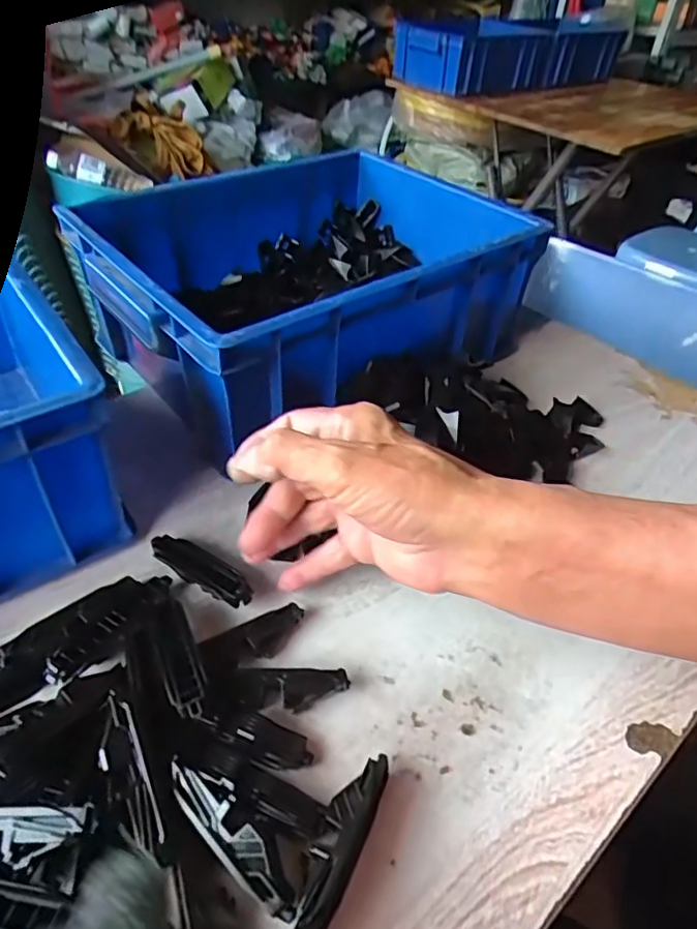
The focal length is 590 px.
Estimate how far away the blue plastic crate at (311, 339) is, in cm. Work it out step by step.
Edges: (118, 358), (530, 214)
True size ≈ 39.2 cm
Size in the image = √((530 − 118)² + (358 − 214)²) = 436 px
Depth = focal length × true size / size in the image = 590 × 39.2 / 436 = 53.0 cm
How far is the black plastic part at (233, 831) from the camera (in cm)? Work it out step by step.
Edges: (175, 759), (295, 910)
True size ≈ 8.5 cm
Size in the image = √((295 − 175)² + (910 − 759)²) = 193 px
Depth = focal length × true size / size in the image = 590 × 8.5 / 193 = 26.0 cm
